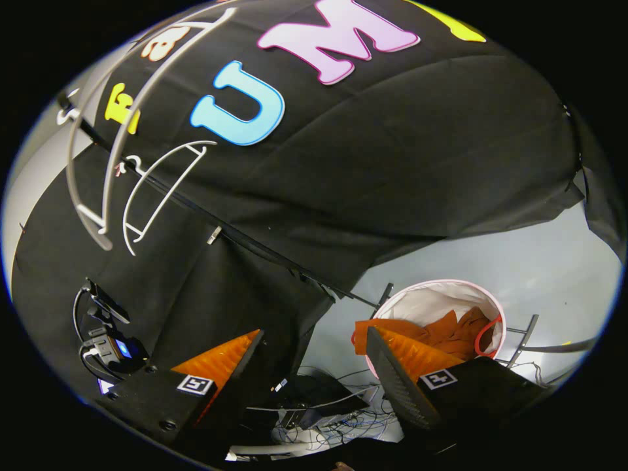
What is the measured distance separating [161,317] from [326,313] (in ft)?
3.268

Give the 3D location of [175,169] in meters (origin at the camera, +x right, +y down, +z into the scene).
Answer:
(-0.608, -0.337, 0.735)

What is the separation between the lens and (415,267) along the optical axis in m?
1.077

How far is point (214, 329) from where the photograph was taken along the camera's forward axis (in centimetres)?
89.9

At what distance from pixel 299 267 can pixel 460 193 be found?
0.887 metres

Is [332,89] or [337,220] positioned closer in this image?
[332,89]

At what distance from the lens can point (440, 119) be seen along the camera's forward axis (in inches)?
16.62

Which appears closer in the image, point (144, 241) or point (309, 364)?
point (144, 241)

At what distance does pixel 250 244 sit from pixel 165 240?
434mm

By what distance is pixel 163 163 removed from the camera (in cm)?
71.1

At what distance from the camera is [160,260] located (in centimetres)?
79.1

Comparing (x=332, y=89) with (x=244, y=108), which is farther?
(x=244, y=108)

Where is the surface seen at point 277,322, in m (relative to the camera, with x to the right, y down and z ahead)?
(-0.223, 0.605, 1.177)

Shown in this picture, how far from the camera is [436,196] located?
2.246ft

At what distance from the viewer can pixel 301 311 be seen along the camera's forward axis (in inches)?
50.65

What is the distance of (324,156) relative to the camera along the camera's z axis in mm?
633

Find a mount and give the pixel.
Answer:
[108,333]

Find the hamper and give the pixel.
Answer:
(435,304)

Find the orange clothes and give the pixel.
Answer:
[448,333]

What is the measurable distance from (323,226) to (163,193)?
82.2cm
